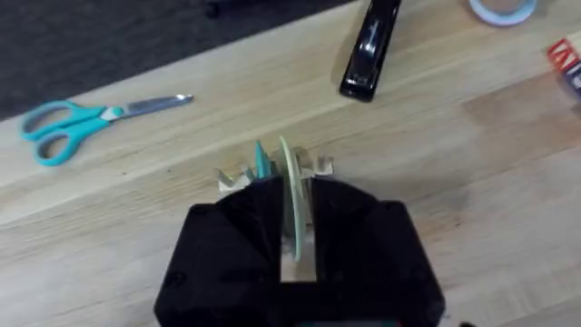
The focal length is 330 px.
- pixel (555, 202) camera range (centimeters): 35.7
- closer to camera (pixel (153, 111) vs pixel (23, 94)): pixel (153, 111)
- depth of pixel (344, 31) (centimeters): 42.7
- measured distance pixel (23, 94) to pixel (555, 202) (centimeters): 182.1
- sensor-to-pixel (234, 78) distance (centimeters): 41.6
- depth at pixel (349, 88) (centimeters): 39.1
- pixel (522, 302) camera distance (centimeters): 33.1
